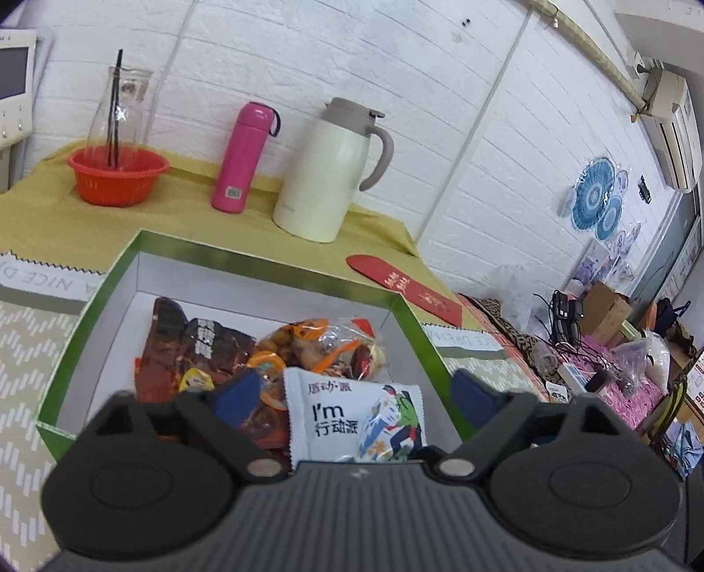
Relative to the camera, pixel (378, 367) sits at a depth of 30 cm.
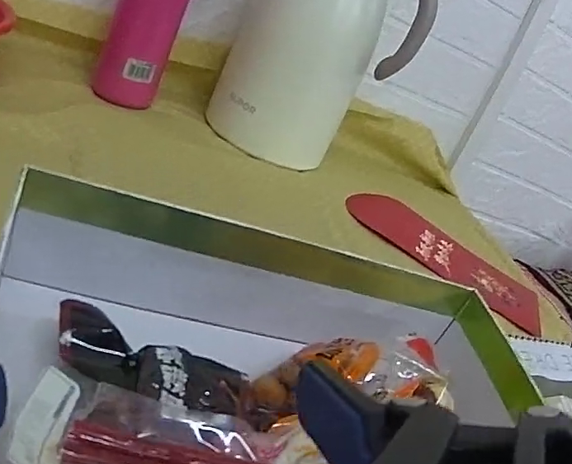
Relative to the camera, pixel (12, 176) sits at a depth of 37 cm.
